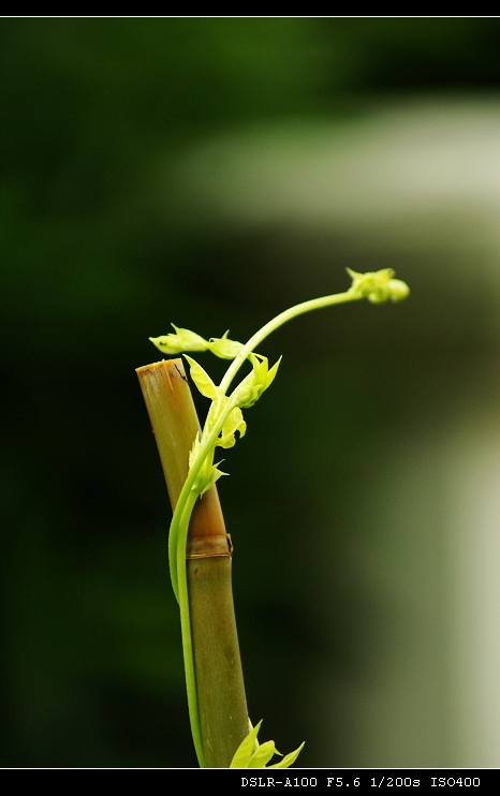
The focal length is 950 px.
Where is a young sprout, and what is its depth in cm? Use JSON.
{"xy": [226, 436], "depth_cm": 25.3}
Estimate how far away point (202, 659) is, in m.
0.259
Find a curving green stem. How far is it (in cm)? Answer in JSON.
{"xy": [190, 496], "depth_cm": 25.6}
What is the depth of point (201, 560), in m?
0.260
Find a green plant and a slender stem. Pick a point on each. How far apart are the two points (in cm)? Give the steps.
Green plant: at (206, 483), depth ≈ 25.5 cm
Slender stem: at (188, 629), depth ≈ 26.0 cm
Gap in the image plane ≈ 4.1 cm
Depth gap = 26.0 - 25.5 = 0.5 cm
Total distance = √(gap in the image plane² + depth gap²) = √(4.1² + 0.5²) = 4.1 cm
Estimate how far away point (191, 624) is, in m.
0.261
